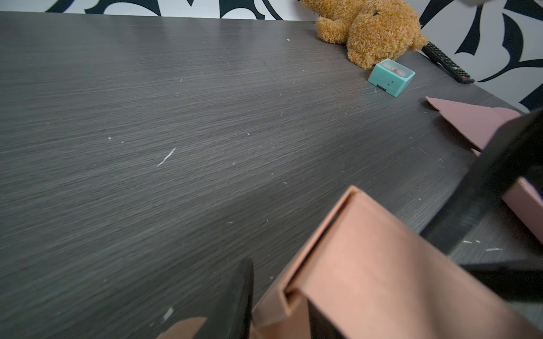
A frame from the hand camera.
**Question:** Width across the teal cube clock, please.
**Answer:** around 0.063 meters

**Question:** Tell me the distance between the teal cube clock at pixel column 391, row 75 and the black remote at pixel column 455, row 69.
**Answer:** around 0.275 meters

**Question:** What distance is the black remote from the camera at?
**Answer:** around 0.460 meters

